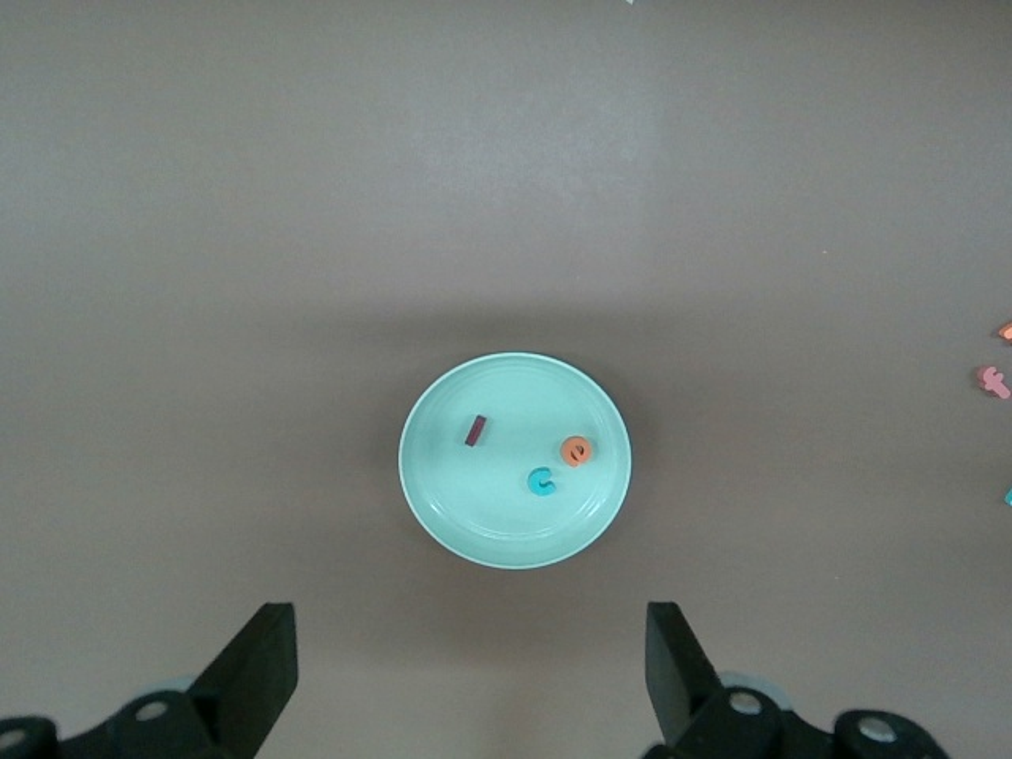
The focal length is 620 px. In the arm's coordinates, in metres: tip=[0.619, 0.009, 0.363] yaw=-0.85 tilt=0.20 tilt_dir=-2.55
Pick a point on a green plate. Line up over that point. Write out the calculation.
Green plate: pixel (468, 494)
Where the gripper would land: (509, 335)
Gap right in the picture ≈ -0.040 m
Gap up in the picture ≈ -0.142 m
Picture right, in the arm's axes = (cos(yaw), sin(yaw)) = (cos(-0.85), sin(-0.85)) = (0.660, -0.751)
Picture up, in the arm's axes = (-sin(yaw), cos(yaw)) = (0.751, 0.660)
Move = gap right × picture right + gap up × picture up = -0.040 × (0.660, -0.751) + (-0.142) × (0.751, 0.660) = (-0.133, -0.064) m
Target = tip + move = (0.619, 0.009) + (-0.133, -0.064) = (0.486, -0.055) m
Length of the move = √((-0.133)² + (-0.064)²) = 0.148 m
Lined up to begin with (within 0.02 m)? 0.148 ≥ 0.02, so no
